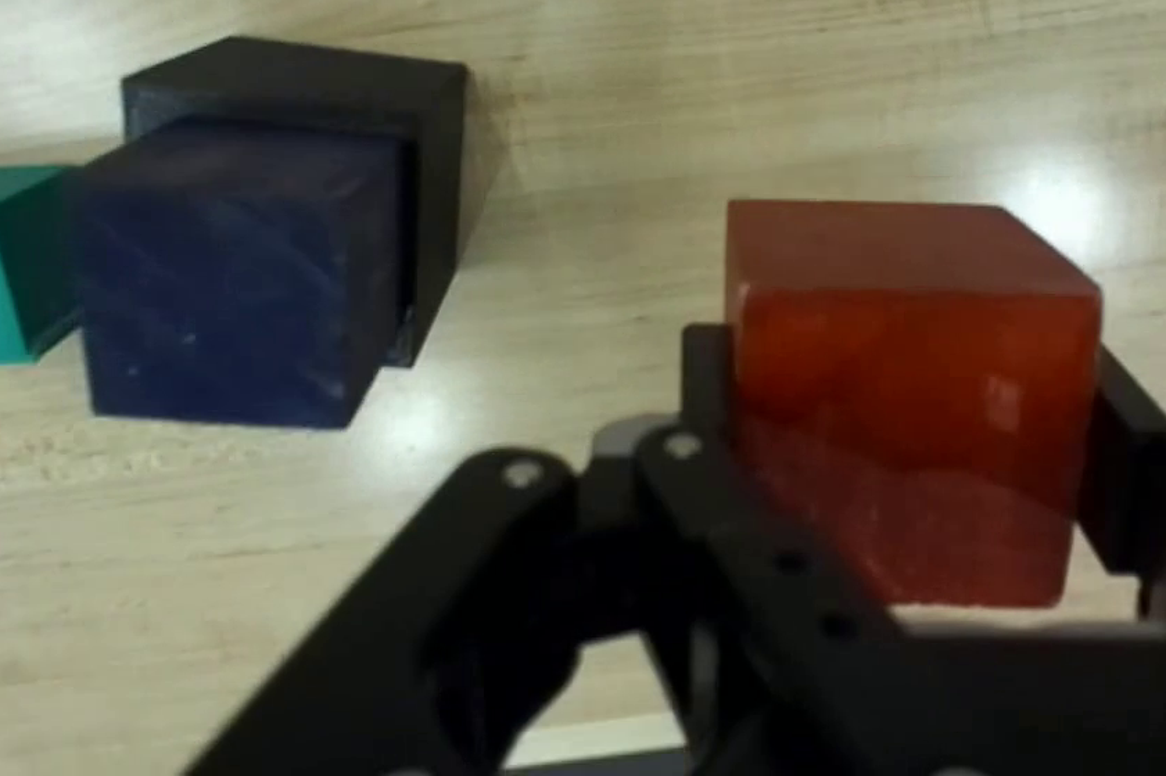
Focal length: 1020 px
Q1. Need to know the nearer one: the dark blue block at pixel <222, 277> or the red block at pixel <914, 388>.
A1. red block

Q2. Judging by the image, how wide do you think the red block at pixel <914, 388> is? Give it in cm. Number only.
A2. 4.9

